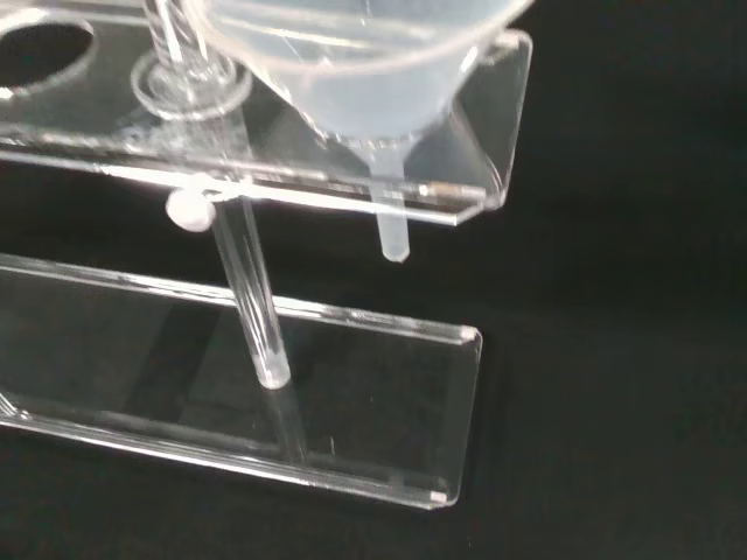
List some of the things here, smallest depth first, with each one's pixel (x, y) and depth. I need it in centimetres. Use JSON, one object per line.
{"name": "translucent plastic funnel", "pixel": [356, 71], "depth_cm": 15.5}
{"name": "clear glass tube", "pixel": [179, 48], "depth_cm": 20.5}
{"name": "clear glass tube", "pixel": [235, 228], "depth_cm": 26.4}
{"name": "clear acrylic rack", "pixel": [243, 378], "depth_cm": 35.7}

